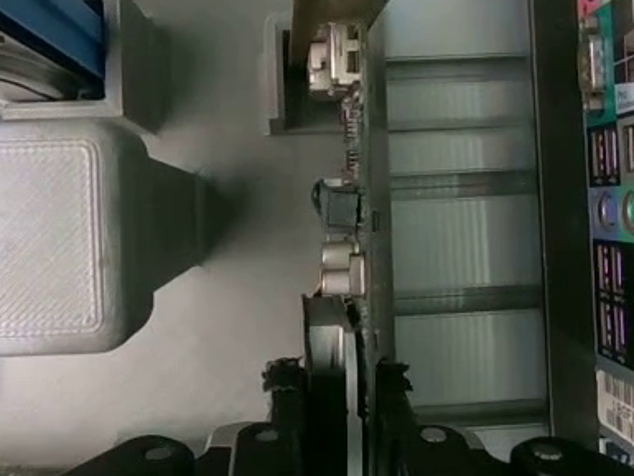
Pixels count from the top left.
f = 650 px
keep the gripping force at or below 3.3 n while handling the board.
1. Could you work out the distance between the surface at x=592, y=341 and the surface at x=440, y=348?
Roughly 49 millimeters
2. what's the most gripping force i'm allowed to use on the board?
you can use up to 3.3 n.
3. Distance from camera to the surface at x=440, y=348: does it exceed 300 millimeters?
No
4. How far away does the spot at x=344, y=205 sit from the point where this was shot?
Roughly 160 millimeters
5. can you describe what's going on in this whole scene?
it's a top-down view of what looks like computer hardware, with a thin board seen edge-on running up the middle from the gripper. to its right is a metal frame with a row of slats, and colorful ports line the far right edge. on the left there's a chunky pale grey object and part of a grey container with something blue in it, all on a grey surface.
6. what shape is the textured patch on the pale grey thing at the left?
it's roughly rectangular with rounded corners.
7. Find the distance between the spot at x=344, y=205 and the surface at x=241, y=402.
Roughly 92 millimeters
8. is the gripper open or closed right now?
it looks mostly closed, with its fingers drawn in close together at the bottom of the view.
